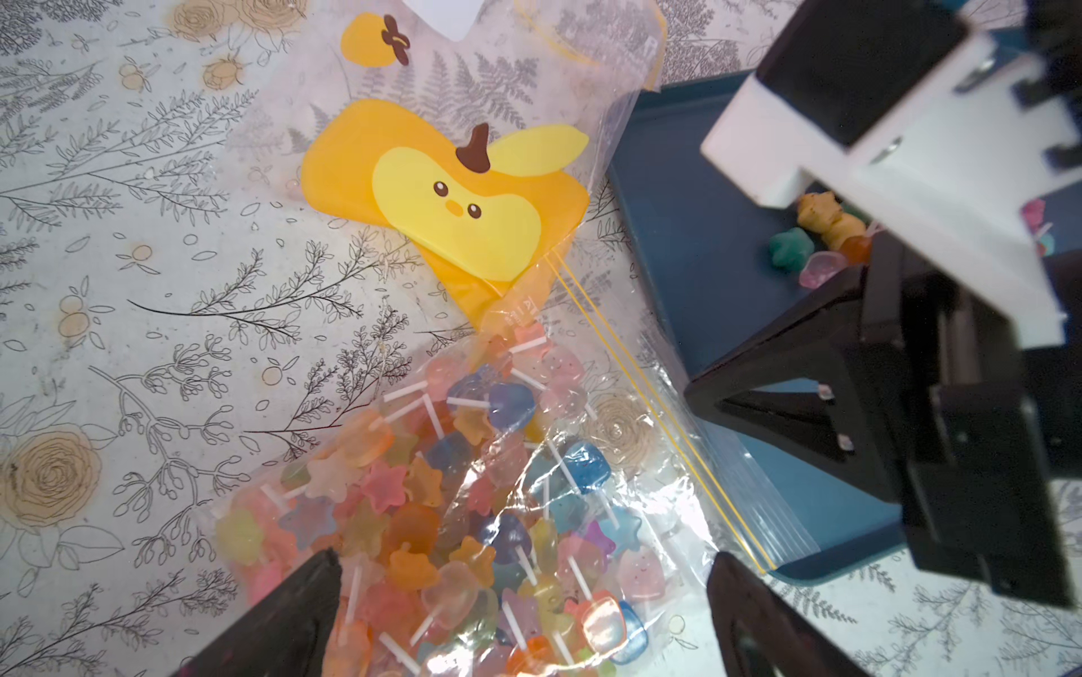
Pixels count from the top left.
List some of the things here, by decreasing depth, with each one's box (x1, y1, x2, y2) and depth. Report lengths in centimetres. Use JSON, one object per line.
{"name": "pink translucent bead", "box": [543, 345, 585, 385], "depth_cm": 19.6}
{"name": "yellow cartoon plastic bag", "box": [219, 0, 664, 327], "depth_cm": 19.1}
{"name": "teal star bead", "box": [599, 506, 642, 558], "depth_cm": 18.1}
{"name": "pink translucent bead", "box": [617, 546, 666, 602], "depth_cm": 17.9}
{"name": "orange star bead", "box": [454, 407, 494, 446], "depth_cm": 17.2}
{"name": "pink translucent bead", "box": [482, 433, 530, 488], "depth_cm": 17.2}
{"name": "colorful star charm", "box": [403, 455, 443, 508], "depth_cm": 16.1}
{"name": "colorful star charm", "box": [361, 459, 408, 513], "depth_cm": 15.9}
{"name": "orange star bead", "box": [449, 536, 496, 587], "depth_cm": 15.8}
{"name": "colorful star charm", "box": [342, 501, 390, 557], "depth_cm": 15.3}
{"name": "pink translucent bead", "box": [421, 561, 480, 630], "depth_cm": 15.1}
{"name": "orange star bead", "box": [387, 547, 439, 592], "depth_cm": 14.8}

